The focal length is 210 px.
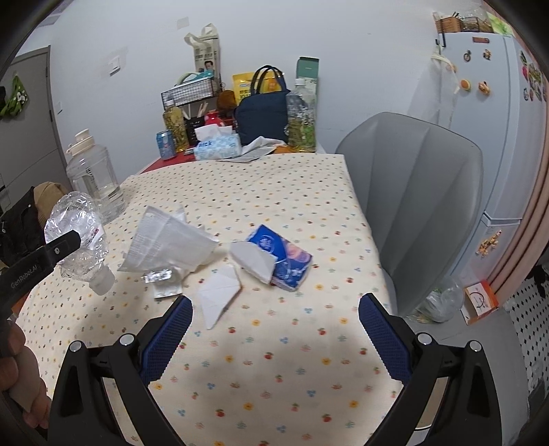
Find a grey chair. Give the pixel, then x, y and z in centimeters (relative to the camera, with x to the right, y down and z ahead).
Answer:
(414, 209), at (38.0, -7.0, 47.6)

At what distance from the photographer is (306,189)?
1.348ft

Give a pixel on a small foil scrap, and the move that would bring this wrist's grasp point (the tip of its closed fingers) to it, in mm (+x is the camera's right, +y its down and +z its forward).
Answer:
(158, 276), offset (-133, 10, 82)

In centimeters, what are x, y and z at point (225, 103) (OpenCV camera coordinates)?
(-22.1, -59.6, 80.0)

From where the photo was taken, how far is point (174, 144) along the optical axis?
27.01 inches

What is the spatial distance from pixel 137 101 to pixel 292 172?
104.0cm

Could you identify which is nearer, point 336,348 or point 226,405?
point 226,405

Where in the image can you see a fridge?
(494, 137)

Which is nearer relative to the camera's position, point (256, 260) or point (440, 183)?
point (256, 260)

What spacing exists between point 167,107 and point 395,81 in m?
1.06

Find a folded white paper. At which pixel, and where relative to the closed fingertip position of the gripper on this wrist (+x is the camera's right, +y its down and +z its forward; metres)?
(219, 294), offset (-0.064, 0.032, 0.102)

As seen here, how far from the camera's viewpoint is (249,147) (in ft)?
2.04

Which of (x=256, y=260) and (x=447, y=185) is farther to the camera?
(x=447, y=185)

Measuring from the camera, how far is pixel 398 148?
19.59 inches

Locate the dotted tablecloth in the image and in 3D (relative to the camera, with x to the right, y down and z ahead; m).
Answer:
(274, 370), at (0.000, 0.121, 0.162)

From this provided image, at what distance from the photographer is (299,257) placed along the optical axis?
239 millimetres

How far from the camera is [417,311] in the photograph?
0.83 meters

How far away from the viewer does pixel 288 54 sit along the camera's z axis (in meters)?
0.69

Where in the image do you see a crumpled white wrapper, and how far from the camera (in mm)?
(164,240), 199 mm

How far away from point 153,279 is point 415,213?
1.945 feet

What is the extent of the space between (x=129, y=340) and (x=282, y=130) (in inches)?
27.14

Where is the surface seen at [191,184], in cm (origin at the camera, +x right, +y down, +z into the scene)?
(-20.2, -12.5, 47.7)

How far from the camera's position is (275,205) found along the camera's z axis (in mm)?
371
